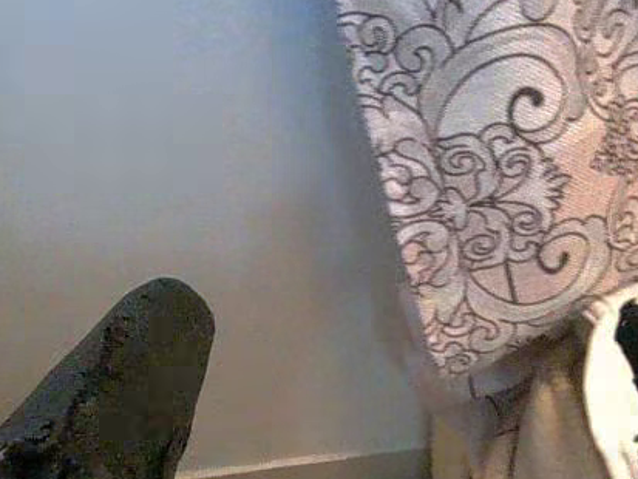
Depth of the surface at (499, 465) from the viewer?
490 millimeters
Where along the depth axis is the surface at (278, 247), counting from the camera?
567 millimeters
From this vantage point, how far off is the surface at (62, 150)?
493 millimeters
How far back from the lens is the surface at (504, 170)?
302 millimeters
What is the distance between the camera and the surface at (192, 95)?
469 millimeters
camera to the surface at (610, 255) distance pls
336 millimeters
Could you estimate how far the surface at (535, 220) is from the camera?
316 millimeters
